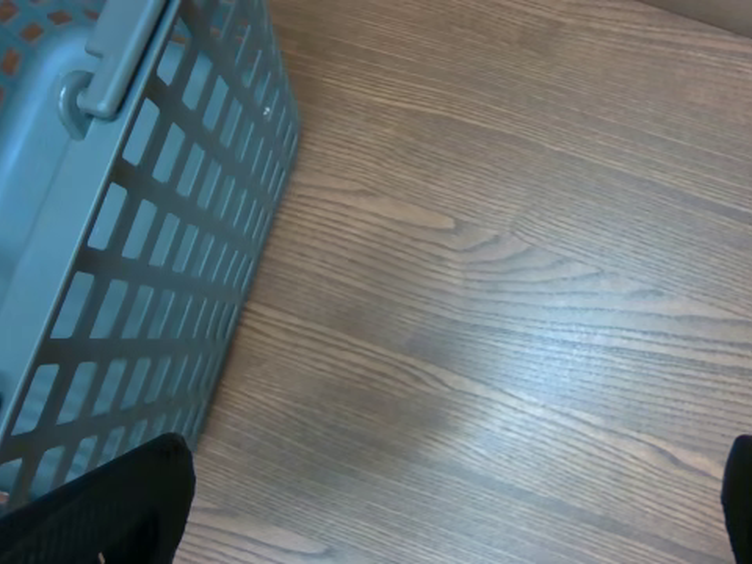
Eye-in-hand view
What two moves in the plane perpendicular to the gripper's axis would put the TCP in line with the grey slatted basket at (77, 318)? Left 5.6 inches, down 1.0 inches
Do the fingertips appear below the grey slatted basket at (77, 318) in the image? Yes
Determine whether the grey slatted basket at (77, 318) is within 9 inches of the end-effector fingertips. Yes
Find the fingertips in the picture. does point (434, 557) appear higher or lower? Lower
